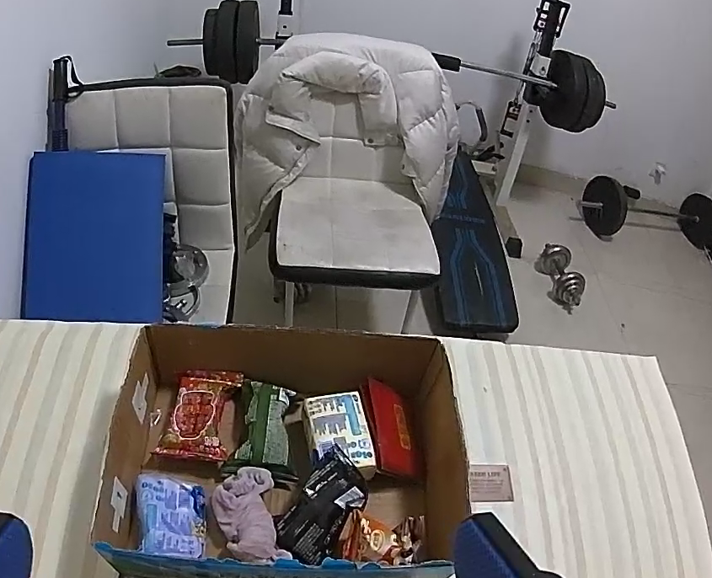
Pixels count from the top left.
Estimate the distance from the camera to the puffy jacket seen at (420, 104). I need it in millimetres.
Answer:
1277
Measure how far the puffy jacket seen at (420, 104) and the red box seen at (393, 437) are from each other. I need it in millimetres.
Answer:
998
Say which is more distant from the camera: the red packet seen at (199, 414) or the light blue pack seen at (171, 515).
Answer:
red packet
